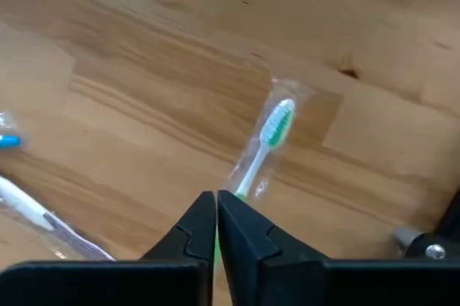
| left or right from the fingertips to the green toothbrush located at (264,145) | Right. |
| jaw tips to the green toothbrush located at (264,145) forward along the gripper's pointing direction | 7.0 centimeters. |
